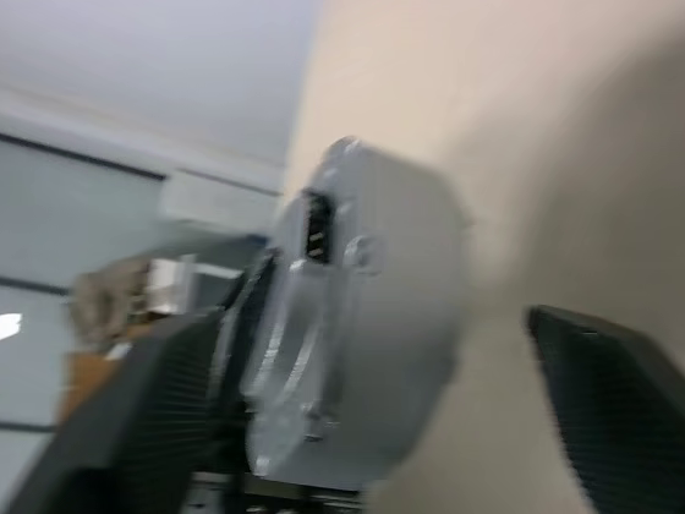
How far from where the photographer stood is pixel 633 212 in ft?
0.491

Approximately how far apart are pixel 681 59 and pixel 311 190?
117mm

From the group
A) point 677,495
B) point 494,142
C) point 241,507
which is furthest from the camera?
point 494,142

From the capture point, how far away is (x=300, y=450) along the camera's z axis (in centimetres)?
9.1

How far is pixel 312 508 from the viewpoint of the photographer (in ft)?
0.469

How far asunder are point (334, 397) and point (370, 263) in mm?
25

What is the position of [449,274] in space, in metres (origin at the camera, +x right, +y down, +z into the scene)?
(0.020, 0.003, 0.090)

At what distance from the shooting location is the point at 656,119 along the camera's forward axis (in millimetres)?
150

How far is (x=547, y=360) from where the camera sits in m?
0.092

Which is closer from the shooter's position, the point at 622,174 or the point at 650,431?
the point at 650,431

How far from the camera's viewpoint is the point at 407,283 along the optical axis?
87 mm

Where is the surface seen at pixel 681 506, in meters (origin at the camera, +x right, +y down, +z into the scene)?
(0.043, 0.032, 0.062)

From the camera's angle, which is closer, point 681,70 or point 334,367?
point 334,367

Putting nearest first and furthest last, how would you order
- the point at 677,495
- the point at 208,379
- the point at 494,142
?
the point at 677,495 < the point at 208,379 < the point at 494,142

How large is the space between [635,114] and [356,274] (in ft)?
0.410

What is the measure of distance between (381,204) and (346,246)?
0.033ft

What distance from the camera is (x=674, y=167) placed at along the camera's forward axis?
141 millimetres

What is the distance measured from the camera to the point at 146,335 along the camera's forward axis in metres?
0.079

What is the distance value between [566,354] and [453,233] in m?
0.030

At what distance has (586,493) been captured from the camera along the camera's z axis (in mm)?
81

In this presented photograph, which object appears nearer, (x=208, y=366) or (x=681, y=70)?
(x=208, y=366)

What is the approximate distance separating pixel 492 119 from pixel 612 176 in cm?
7.9

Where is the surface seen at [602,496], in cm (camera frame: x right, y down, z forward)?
(4.0, 3.7, 7.5)
